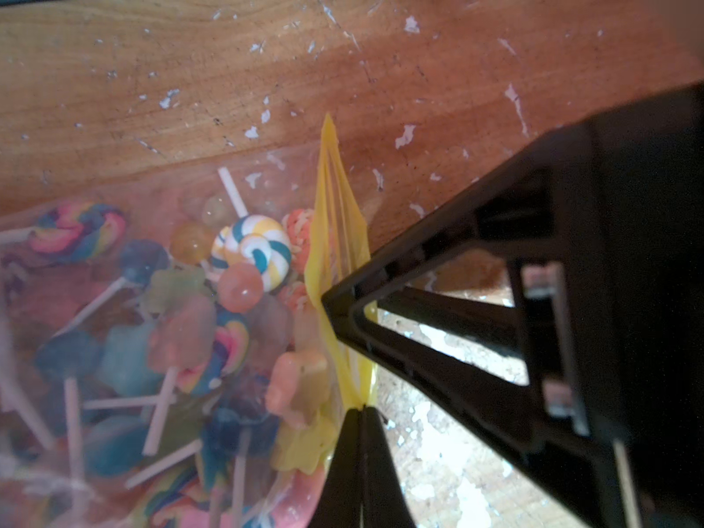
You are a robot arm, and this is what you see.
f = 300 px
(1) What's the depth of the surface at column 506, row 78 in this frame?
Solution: 5.0 inches
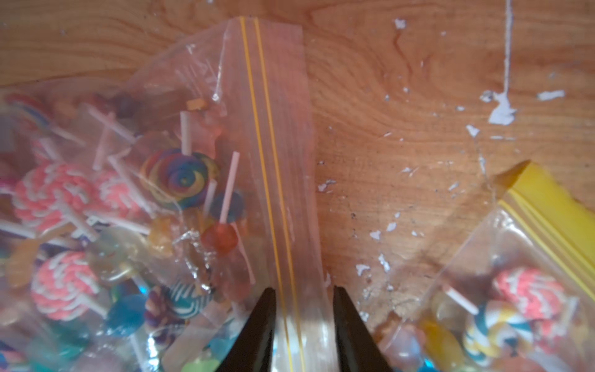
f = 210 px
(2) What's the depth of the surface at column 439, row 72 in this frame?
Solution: 3.7 inches
